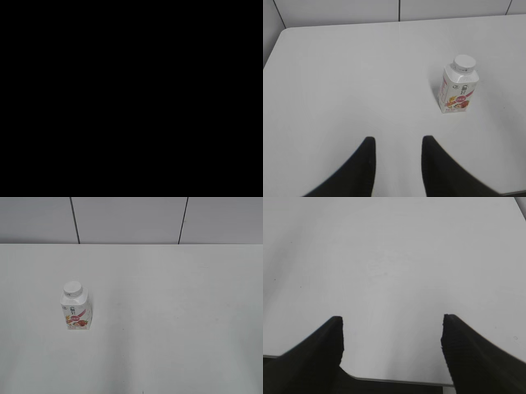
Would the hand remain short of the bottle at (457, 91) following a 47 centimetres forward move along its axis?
no
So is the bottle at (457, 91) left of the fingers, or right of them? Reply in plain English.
I'd say right.
